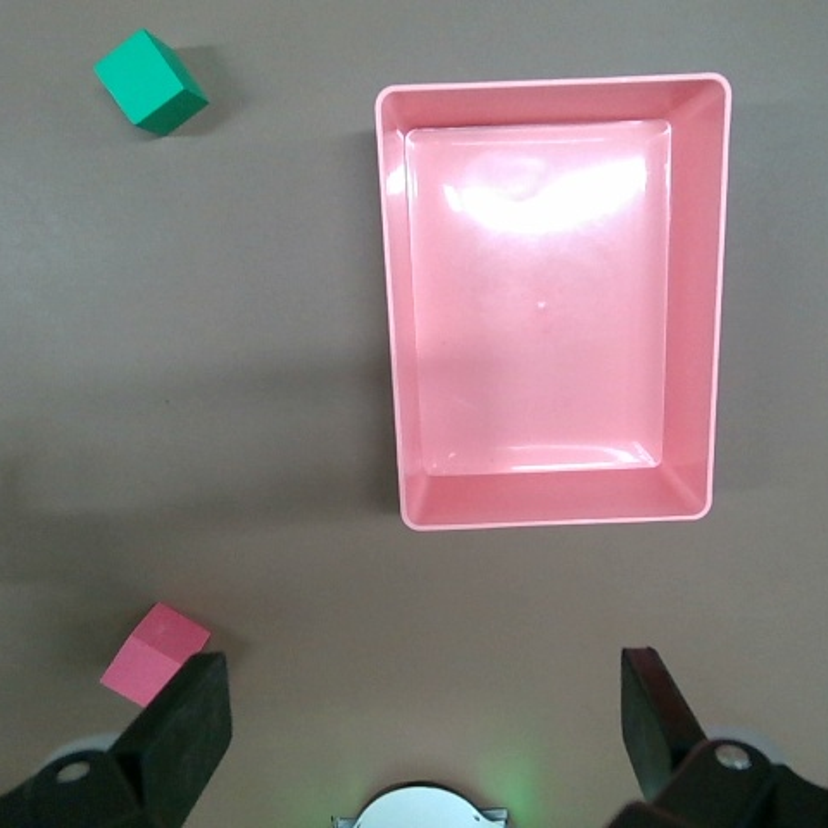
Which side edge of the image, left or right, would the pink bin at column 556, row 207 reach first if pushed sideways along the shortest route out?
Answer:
right
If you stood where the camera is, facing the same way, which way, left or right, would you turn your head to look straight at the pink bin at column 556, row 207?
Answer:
right
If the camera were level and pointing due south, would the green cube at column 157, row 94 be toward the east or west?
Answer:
east
